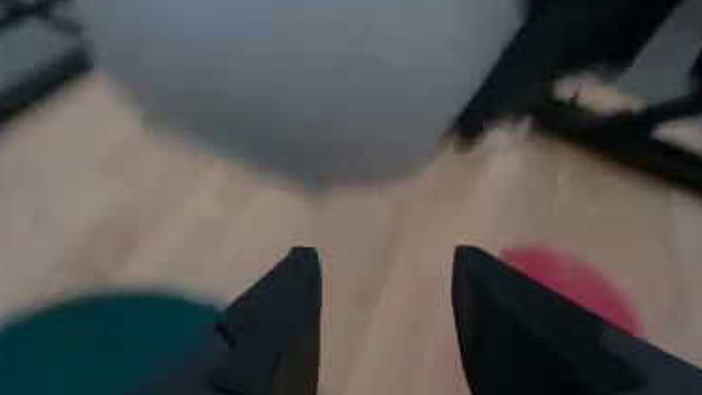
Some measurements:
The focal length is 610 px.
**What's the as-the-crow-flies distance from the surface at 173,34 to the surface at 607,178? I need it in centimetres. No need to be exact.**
64

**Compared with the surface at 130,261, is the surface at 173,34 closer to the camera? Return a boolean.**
True

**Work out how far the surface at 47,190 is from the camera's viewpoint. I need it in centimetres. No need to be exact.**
46

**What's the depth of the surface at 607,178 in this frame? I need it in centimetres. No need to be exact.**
69

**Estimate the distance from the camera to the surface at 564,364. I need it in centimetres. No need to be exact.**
7

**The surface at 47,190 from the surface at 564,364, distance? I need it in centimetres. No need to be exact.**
47

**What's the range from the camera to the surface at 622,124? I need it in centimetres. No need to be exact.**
71

